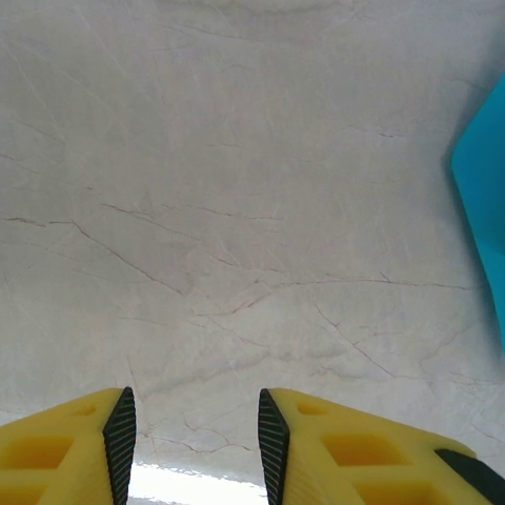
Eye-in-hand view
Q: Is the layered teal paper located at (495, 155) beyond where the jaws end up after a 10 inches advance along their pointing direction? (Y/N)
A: N
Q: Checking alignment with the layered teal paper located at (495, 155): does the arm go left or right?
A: right
